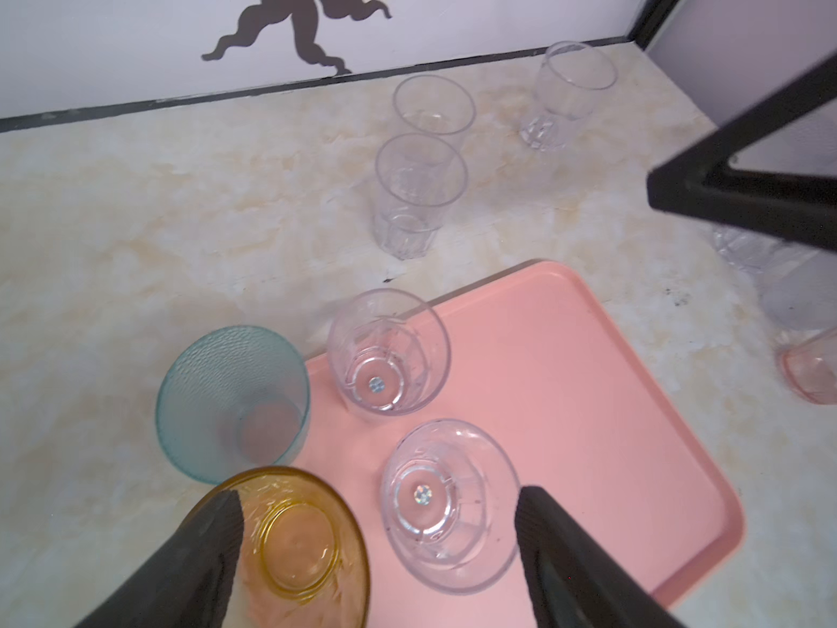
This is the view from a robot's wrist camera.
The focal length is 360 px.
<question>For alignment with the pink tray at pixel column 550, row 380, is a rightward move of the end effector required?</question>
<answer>Yes</answer>
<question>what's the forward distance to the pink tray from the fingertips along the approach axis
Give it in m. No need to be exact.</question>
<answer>0.21 m or so.</answer>
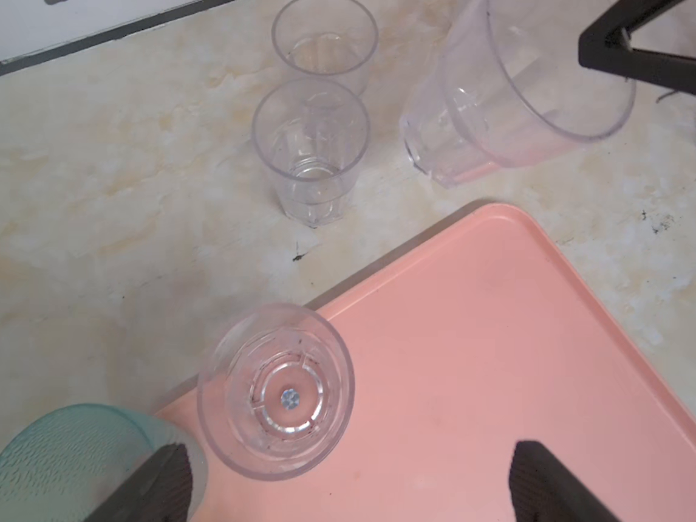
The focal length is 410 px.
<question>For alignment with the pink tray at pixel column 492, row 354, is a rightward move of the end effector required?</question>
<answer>Yes</answer>
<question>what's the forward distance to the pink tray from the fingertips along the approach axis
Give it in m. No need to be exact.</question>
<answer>0.18 m or so.</answer>
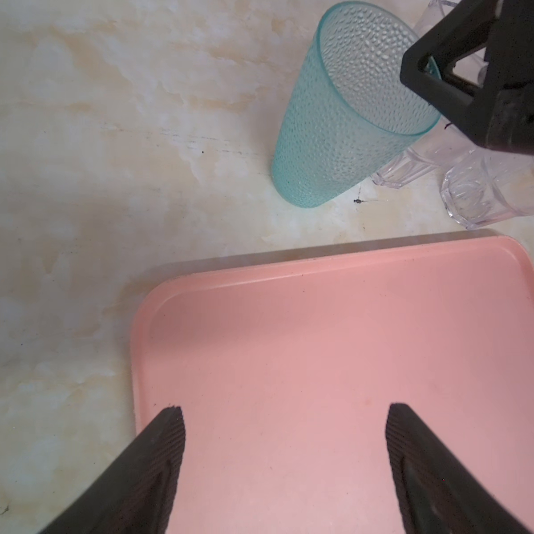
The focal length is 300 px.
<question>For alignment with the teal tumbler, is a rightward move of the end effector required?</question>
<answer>Yes</answer>
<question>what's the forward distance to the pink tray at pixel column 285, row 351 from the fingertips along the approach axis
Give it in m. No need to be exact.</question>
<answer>0.10 m or so.</answer>
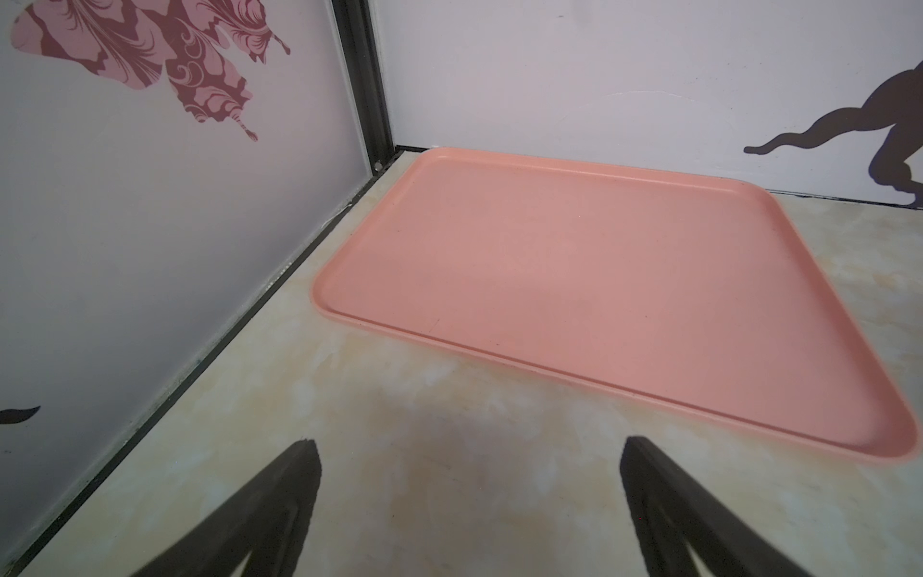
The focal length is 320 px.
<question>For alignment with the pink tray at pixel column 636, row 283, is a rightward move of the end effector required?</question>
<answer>Yes</answer>
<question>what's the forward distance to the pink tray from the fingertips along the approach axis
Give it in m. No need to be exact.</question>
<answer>0.17 m or so.</answer>
